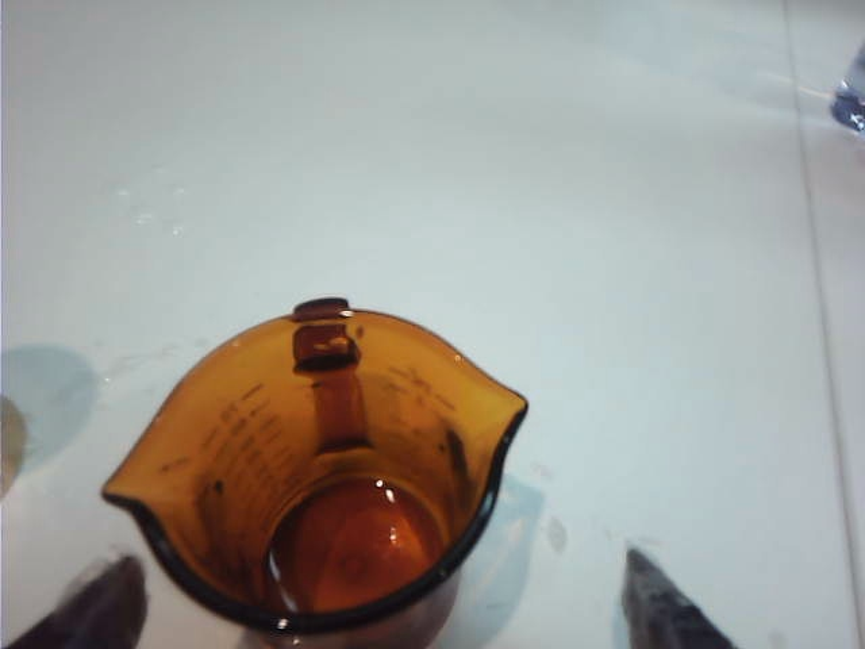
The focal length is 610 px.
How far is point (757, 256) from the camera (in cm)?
22.3
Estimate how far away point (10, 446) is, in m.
0.166
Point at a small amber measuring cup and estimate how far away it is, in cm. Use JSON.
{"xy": [323, 460], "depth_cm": 15.1}
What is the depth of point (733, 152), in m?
0.265
